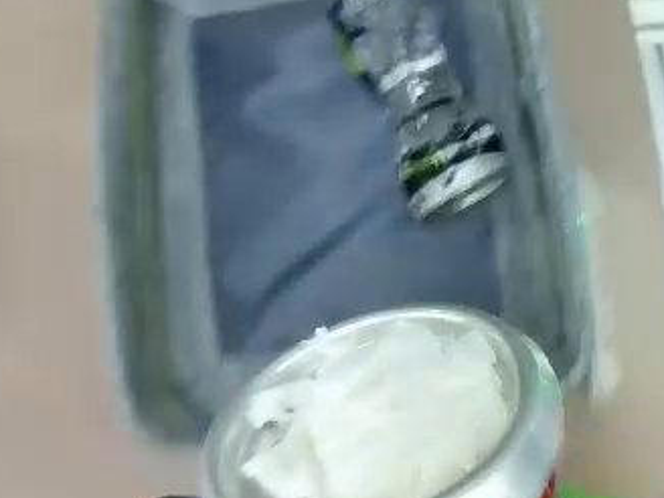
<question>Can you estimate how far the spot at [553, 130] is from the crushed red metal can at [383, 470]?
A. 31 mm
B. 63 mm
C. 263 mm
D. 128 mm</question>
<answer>C.</answer>
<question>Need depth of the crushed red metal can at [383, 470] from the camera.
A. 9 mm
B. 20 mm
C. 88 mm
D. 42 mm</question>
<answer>C.</answer>
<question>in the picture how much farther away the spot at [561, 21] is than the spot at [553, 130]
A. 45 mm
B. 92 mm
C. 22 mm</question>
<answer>B.</answer>
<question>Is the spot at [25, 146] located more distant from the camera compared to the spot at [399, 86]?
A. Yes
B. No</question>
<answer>A.</answer>
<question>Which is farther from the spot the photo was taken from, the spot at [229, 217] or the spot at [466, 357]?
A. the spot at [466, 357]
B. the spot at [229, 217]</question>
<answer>B.</answer>
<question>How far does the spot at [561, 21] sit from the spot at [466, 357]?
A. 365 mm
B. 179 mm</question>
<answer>A.</answer>
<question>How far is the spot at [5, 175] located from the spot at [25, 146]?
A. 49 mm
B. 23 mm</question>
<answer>B.</answer>
